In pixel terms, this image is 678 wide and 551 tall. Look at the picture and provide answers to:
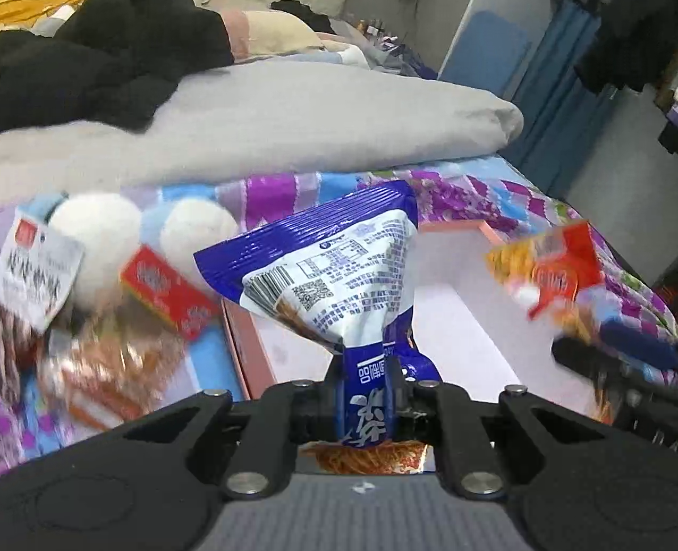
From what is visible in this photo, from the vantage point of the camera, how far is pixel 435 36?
1.732 m

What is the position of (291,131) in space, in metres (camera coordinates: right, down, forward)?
(-0.082, -0.241, 0.636)

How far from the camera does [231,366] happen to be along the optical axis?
0.387 meters

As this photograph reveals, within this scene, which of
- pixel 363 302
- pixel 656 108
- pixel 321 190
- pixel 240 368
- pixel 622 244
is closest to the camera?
pixel 363 302

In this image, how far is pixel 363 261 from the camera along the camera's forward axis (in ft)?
0.467

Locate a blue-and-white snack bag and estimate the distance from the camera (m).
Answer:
(324, 278), 0.139 m

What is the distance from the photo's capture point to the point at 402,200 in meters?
0.159

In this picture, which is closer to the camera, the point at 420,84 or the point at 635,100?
the point at 420,84

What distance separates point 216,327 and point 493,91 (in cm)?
167.1

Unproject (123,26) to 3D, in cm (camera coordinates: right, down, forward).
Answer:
(-43.6, -48.5, 58.2)

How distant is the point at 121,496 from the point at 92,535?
1.1cm

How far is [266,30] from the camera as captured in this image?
960 millimetres

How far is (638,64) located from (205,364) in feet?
5.328

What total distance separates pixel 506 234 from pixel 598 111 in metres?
1.840

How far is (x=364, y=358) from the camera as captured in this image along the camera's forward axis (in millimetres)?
124

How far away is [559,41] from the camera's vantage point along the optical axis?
5.869 ft

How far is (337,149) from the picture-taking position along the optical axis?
2.119 feet

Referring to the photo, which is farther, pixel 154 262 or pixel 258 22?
pixel 258 22
